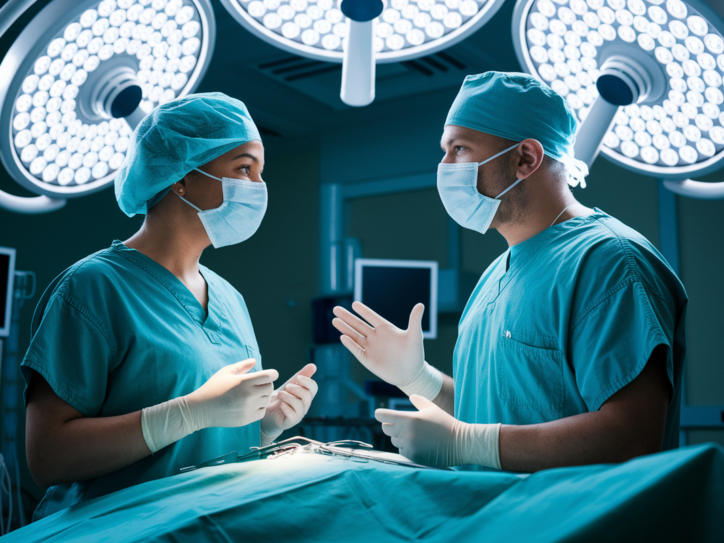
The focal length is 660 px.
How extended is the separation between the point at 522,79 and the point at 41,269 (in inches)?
190

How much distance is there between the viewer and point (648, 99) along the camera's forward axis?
144 centimetres

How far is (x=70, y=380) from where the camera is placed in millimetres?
1198

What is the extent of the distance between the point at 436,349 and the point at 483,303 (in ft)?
11.2

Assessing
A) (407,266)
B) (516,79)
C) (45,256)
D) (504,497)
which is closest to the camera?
(504,497)

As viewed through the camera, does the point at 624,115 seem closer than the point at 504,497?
No

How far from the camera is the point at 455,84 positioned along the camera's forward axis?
4.75m

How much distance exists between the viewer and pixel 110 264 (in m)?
1.37

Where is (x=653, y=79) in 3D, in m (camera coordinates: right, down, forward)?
(0.60, -0.40, 1.39)

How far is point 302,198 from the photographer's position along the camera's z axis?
5920 mm

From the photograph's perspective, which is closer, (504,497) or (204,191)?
(504,497)

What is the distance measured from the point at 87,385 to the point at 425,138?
13.7ft

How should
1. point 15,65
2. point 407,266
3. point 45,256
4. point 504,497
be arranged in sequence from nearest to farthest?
point 504,497
point 15,65
point 407,266
point 45,256

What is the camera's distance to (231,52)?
14.0ft

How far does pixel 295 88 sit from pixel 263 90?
0.80 feet

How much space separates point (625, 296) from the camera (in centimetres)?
114

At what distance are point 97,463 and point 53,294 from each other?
13.4 inches

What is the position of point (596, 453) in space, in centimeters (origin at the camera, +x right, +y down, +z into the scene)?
(37, 29, 107)

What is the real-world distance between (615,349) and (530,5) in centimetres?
71

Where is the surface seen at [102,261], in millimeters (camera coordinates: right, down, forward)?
(-539, -20, 1360)

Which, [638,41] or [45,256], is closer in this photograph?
[638,41]

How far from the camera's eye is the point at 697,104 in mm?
1400

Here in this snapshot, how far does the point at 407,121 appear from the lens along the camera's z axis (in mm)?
5170
